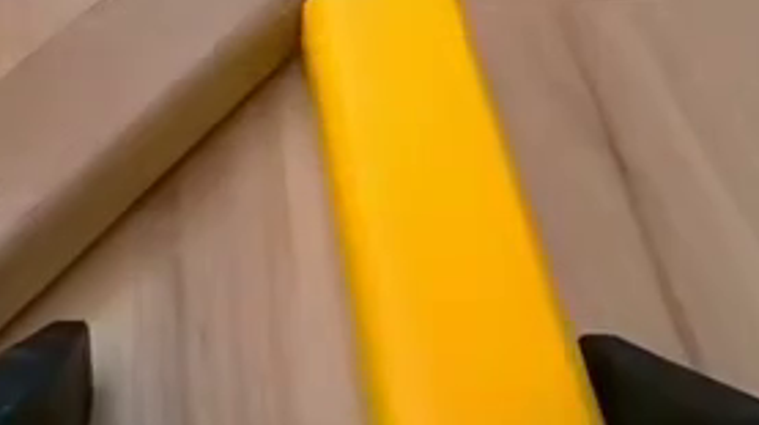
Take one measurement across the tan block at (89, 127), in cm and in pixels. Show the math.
Actual size ~ 2.5 cm
Edge pixels: (24, 59), (147, 188)
Apparent size = sqrt((147 - 24)**2 + (188 - 59)**2) = 178 px
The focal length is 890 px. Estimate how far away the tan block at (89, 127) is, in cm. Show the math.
Depth = focal length * actual size / apparent size = 890 * 2.5 / 178 = 12.5 cm
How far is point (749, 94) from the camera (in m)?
0.139
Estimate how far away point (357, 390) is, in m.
0.110
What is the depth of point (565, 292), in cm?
11.8
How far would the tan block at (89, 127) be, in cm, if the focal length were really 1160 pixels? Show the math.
Depth = focal length * actual size / apparent size = 1160 * 2.5 / 178 = 16.3 cm
